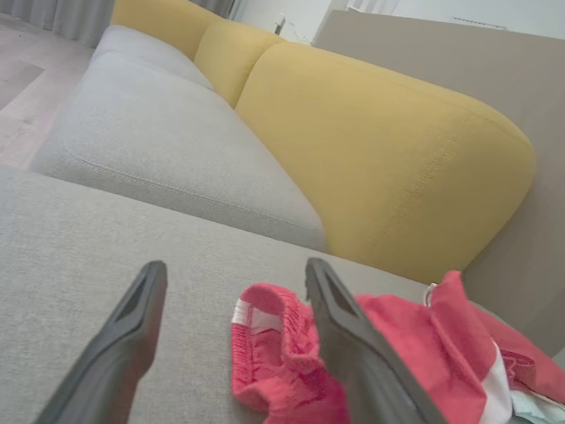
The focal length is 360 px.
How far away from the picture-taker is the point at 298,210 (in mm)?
731

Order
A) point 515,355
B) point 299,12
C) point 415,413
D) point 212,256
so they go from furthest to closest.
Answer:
point 299,12 > point 515,355 > point 212,256 > point 415,413

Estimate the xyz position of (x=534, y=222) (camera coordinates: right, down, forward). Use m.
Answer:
(0.525, 0.024, 0.807)

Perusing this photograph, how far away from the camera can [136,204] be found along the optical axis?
404mm

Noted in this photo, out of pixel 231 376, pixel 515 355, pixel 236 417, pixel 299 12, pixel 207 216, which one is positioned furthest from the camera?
pixel 299 12

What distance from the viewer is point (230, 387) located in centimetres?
22.5

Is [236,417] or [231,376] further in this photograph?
[231,376]

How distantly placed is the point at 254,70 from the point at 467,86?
81.1 cm

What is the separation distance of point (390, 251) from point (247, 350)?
0.554 m

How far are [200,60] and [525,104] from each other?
6.563 feet

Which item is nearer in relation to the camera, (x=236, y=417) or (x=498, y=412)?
(x=236, y=417)

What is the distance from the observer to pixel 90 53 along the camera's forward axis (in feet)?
9.059

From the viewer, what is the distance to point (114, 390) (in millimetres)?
62

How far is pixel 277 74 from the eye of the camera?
4.309 feet

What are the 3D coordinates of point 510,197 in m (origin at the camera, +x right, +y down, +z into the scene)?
(0.452, -0.026, 0.771)

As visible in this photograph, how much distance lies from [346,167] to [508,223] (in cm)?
37.5

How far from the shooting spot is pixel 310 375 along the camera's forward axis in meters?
0.200

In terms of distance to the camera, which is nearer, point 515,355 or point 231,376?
point 231,376

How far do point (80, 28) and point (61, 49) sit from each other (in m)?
0.621

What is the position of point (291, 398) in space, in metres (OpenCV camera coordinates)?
(0.005, 0.102, 0.189)

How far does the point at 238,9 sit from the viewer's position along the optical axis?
10.134ft

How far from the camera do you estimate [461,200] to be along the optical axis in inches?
28.60
